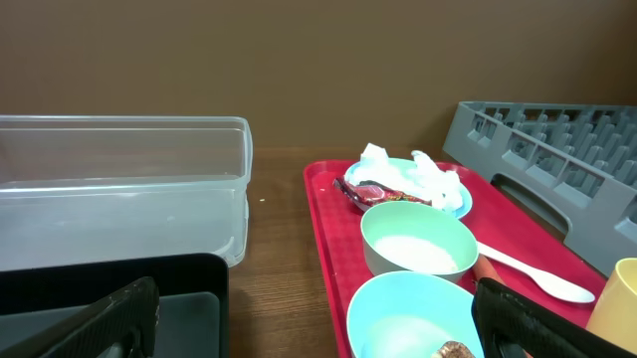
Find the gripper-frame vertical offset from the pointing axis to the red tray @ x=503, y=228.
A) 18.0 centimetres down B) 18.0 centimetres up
A
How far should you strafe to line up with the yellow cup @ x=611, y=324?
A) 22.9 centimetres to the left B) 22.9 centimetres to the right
B
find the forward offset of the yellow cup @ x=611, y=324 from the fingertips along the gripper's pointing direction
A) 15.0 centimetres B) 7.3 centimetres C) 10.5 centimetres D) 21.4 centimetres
C
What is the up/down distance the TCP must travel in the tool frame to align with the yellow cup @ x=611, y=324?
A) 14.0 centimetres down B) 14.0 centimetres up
A
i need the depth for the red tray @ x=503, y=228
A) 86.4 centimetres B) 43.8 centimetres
B
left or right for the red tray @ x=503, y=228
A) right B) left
A
